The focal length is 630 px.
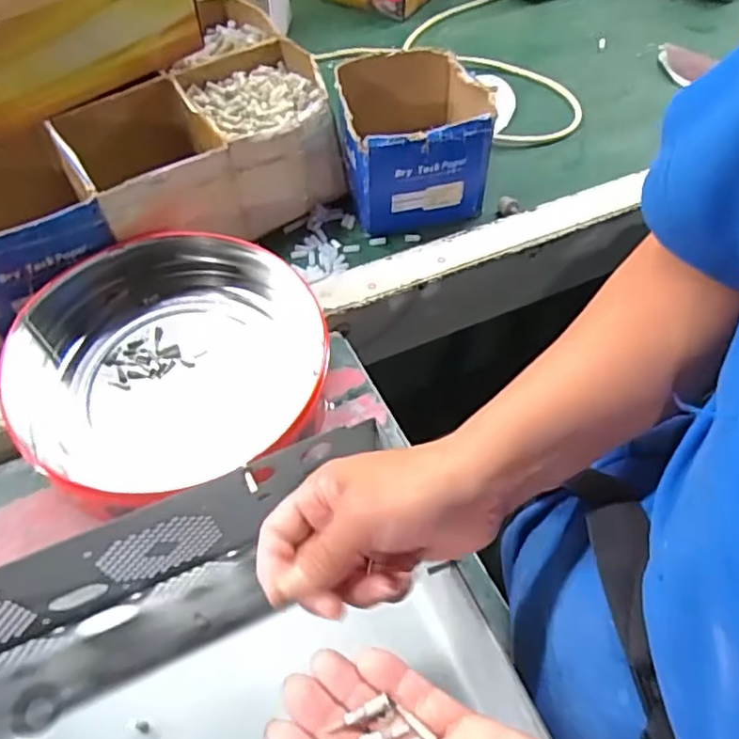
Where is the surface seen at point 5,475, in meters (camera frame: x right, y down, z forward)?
(-0.290, 0.084, 0.505)

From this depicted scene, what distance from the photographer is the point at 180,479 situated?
0.506 meters

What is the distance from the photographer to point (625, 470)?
0.360 metres

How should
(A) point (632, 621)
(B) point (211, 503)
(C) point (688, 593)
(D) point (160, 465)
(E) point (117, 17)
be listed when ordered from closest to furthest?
(C) point (688, 593) < (A) point (632, 621) < (B) point (211, 503) < (D) point (160, 465) < (E) point (117, 17)

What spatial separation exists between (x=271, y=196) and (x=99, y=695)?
442 millimetres

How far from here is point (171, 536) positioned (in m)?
0.410

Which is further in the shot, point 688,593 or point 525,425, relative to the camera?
point 525,425

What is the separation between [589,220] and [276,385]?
0.363 meters

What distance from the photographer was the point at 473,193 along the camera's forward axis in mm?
650

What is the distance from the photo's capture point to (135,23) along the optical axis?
58.2 centimetres

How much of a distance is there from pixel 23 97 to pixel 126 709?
50.5 cm

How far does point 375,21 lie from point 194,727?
88.1 cm

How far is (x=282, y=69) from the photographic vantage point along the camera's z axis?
674 mm

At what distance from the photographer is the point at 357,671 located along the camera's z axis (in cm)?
27.6

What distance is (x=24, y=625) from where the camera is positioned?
41.9 centimetres

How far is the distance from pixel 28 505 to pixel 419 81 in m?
0.540

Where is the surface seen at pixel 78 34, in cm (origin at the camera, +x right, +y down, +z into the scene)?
(-26.0, -30.0, 56.0)

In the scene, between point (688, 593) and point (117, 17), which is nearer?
point (688, 593)

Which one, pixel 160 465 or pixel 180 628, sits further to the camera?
pixel 160 465

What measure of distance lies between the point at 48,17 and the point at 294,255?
291 mm

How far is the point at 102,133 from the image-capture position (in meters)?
0.609

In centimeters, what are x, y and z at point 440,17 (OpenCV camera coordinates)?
(10.1, -50.2, 89.3)

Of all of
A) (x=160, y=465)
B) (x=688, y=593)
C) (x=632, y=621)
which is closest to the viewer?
(x=688, y=593)
